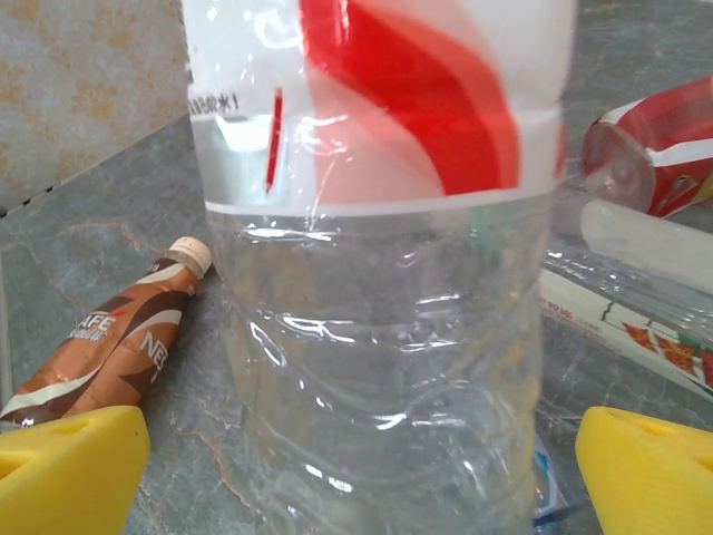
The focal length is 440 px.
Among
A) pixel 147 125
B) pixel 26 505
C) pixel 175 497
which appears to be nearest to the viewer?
pixel 26 505

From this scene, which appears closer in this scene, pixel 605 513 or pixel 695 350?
pixel 605 513

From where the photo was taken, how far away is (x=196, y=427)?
0.27m

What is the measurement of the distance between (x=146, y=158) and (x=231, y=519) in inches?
16.12

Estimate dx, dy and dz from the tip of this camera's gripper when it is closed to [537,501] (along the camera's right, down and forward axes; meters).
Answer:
(0.082, 0.075, 0.108)

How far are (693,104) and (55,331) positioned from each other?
0.47 m

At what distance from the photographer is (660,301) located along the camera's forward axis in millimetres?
187

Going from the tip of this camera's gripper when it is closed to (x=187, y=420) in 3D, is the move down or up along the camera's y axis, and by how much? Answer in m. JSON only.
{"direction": "down", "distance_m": 0.063}

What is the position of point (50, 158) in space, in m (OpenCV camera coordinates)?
(-0.401, -0.136, 0.558)

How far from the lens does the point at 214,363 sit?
294mm

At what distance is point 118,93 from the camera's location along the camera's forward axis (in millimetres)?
561

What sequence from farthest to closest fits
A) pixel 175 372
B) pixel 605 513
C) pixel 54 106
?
pixel 54 106, pixel 175 372, pixel 605 513

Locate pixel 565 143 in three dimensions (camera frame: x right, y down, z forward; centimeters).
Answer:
(16.5, -9.7, 34.9)

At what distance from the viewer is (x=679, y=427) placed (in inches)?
3.12

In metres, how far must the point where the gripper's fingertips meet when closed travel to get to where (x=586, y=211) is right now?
0.19

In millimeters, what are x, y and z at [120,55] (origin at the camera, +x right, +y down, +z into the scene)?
(-300, -261, 540)

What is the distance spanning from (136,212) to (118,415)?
1.301ft

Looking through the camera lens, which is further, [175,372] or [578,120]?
[578,120]

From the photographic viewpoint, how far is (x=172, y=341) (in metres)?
0.30

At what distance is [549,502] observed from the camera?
200mm

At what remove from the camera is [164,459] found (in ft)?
0.85

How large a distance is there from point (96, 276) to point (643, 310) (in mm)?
407

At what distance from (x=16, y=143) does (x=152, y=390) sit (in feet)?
1.43

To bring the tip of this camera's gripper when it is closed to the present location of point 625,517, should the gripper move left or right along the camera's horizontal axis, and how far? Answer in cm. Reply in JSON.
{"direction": "right", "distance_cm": 4.8}

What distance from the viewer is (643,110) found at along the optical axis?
254 millimetres

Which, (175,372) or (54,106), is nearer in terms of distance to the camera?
(175,372)

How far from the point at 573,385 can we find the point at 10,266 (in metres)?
0.50
